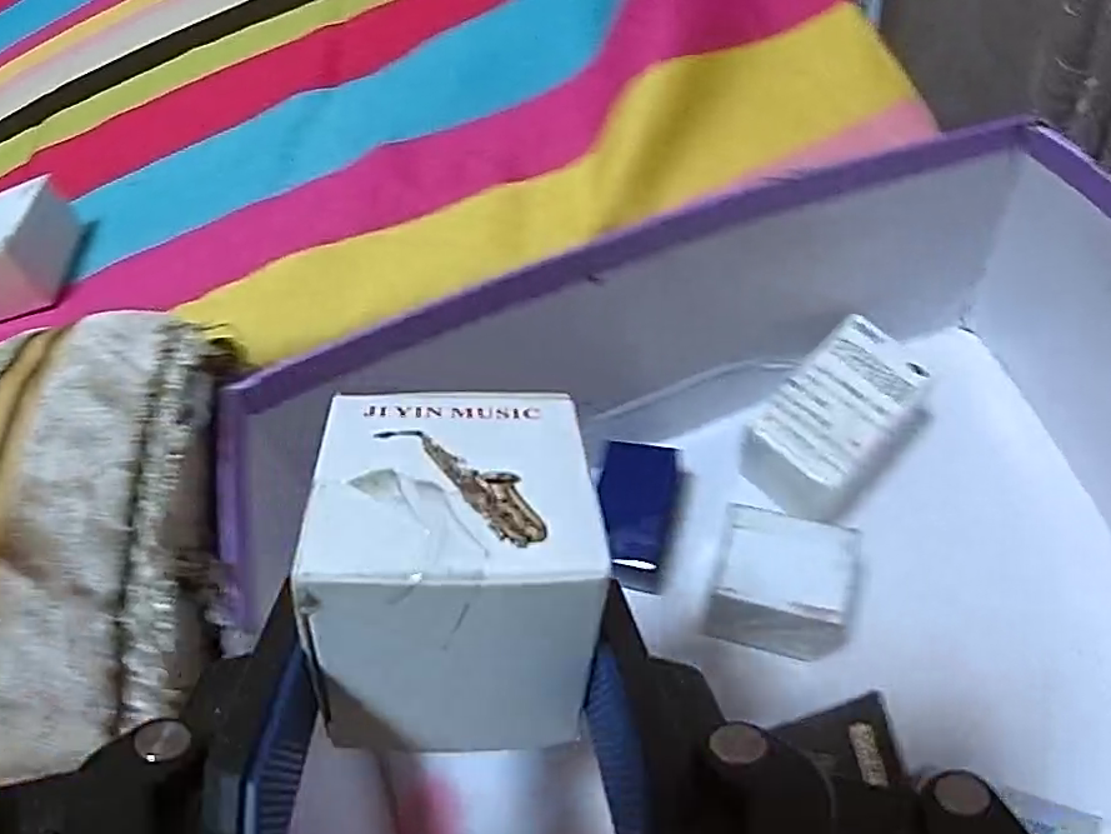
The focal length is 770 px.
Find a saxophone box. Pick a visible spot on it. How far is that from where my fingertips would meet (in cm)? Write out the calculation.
Where the fingertips would meet: pixel (458, 611), depth ≈ 12.9 cm
Saxophone box: pixel (451, 552), depth ≈ 9.8 cm
Ahead = object depth - fingertip depth = 9.8 - 12.9 = -3.1 cm
Right of the fingertips ≈ -0.1 cm
Down from the fingertips ≈ -1.7 cm
Straight-line distance = sqrt(ahead^2 + right^2 + down^2) = sqrt((-3.1)^2 + (-0.1)^2 + (-1.7)^2) = 3.5 cm
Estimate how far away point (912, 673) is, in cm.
21.3
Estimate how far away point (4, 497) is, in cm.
14.5
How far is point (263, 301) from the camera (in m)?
0.233
